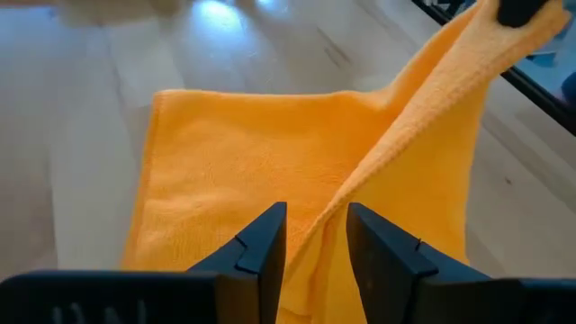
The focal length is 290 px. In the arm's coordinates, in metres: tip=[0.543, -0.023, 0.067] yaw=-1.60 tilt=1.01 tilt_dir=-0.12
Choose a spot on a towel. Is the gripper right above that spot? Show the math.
Towel: pixel (248, 151)
Spot straight below the gripper: (294, 268)
Offset right in the picture ≈ -0.031 m
Offset up in the picture ≈ 0.081 m
Picture right, in the arm's axes = (cos(yaw), sin(yaw)) = (cos(-1.60), sin(-1.60)) = (-0.029, -1.000)
Picture up, in the arm's axes = (-sin(yaw), cos(yaw)) = (1.000, -0.029)
Move = offset right × picture right + offset up × picture up = -0.031 × (-0.029, -1.000) + 0.081 × (1.000, -0.029) = (0.082, 0.029) m
New position = tip + move = (0.543, -0.023) + (0.082, 0.029) = (0.625, 0.006) m
Distance to move = √(0.082² + 0.029²) = 0.087 m
Lined up (within 0.02 m)? 0.087 ≥ 0.02, so no
